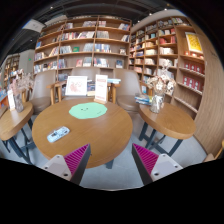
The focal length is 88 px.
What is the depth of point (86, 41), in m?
1.584
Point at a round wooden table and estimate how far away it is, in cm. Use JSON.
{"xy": [95, 135], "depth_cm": 36.1}
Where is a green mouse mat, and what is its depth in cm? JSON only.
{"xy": [88, 110], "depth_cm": 55.2}
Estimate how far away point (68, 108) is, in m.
0.551
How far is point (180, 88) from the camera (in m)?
1.662
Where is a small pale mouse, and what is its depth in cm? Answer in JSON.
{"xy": [58, 133], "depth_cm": 31.1}
